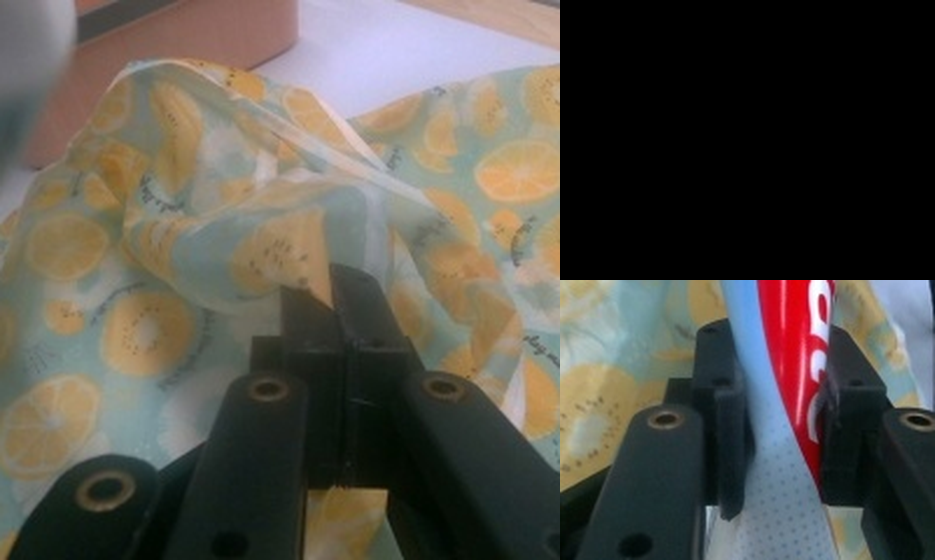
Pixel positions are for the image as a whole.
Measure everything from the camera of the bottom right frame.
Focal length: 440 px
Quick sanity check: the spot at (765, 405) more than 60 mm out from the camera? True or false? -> true
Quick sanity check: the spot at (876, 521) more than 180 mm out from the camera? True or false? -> false
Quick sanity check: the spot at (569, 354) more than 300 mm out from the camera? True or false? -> false
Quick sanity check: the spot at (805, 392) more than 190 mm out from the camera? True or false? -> false
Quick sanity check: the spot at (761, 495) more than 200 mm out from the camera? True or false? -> false
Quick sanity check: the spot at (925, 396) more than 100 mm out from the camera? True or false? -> true
